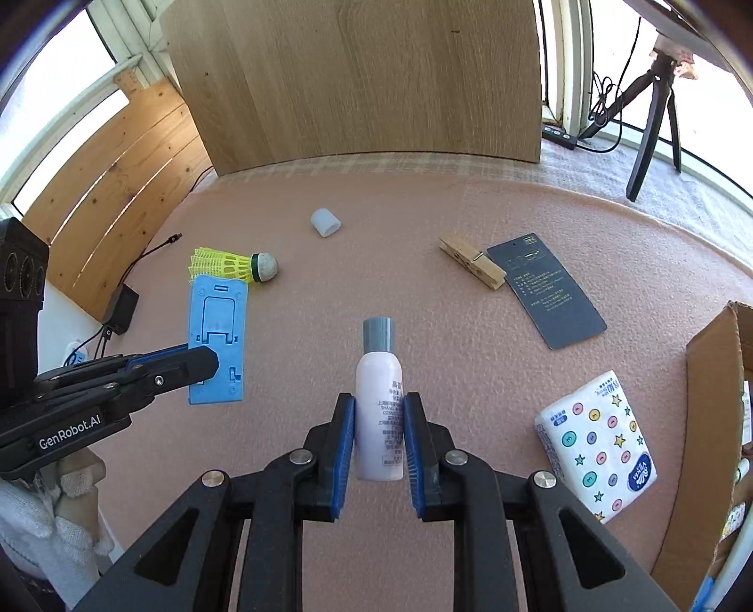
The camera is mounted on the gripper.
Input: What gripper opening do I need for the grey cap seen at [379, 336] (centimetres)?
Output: 1.4 centimetres.
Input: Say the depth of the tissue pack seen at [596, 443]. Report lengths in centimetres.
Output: 10.6 centimetres.
